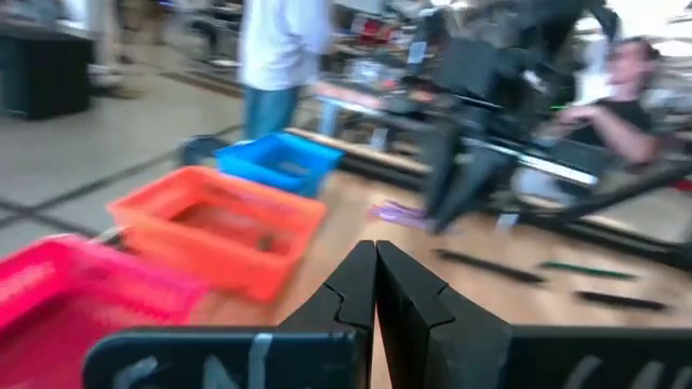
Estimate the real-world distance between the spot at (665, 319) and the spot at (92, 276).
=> 0.602 m
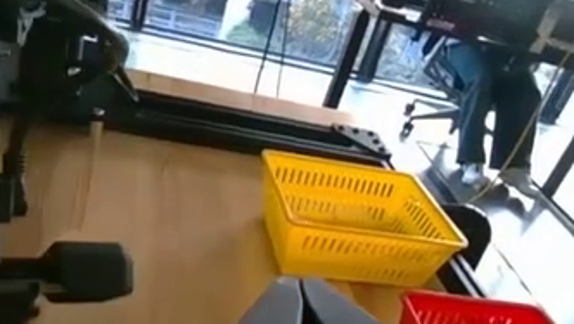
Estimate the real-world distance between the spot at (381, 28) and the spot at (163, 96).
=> 3.029 m
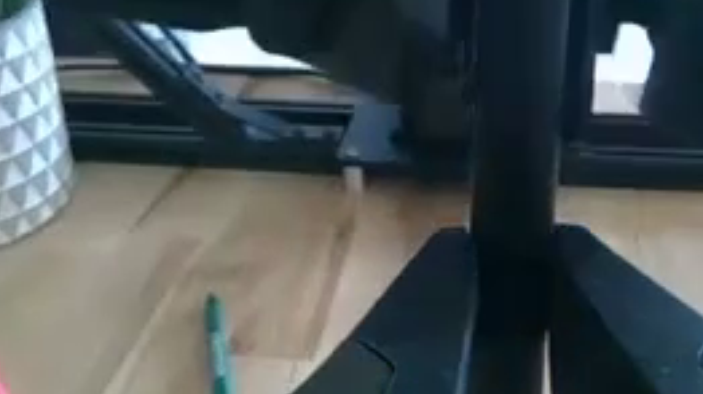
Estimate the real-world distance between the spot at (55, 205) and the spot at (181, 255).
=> 0.095 m
